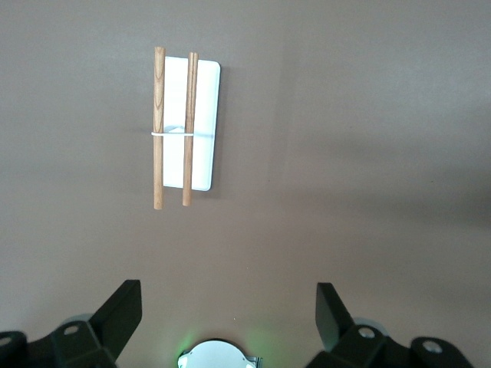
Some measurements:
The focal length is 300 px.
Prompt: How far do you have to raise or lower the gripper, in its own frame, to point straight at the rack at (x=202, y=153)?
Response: 9.0 cm up.

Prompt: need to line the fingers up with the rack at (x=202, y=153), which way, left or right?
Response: Left.

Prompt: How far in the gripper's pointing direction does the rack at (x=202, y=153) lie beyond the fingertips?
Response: 41.2 cm.

